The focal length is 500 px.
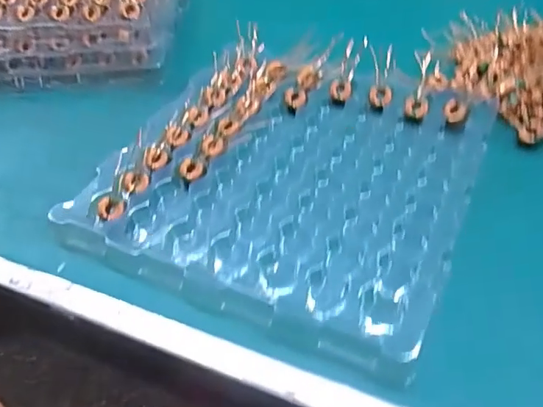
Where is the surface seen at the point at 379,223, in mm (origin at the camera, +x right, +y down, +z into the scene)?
(81, 15, 372)

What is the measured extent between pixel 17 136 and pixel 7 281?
0.657ft

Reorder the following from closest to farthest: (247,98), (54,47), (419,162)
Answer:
(419,162)
(247,98)
(54,47)

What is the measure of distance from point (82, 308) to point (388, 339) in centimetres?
20.6

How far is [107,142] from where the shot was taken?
45.7 cm

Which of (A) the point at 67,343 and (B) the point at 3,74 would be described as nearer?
(A) the point at 67,343

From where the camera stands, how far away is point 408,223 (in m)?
0.37

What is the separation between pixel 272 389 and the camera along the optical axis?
295 millimetres

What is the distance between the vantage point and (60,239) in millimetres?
384

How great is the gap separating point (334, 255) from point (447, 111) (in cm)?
18.6

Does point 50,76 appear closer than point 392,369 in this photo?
No

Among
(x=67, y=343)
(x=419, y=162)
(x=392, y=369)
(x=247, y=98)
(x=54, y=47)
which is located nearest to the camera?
(x=392, y=369)

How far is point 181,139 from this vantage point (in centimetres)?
45.2

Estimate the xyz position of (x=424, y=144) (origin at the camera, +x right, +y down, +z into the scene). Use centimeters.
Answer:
(13.3, -5.1, 42.9)

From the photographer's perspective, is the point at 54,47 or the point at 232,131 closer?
the point at 232,131

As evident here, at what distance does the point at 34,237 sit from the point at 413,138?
327mm

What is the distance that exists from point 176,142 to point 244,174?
7.3 centimetres

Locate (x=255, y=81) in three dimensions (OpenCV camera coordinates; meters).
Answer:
(-0.016, -0.121, 0.490)

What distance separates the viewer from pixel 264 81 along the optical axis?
48.4 cm

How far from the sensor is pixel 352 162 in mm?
427

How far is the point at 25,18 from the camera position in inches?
20.47

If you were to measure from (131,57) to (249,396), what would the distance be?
1.245ft

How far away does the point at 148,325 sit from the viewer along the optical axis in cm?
33.0
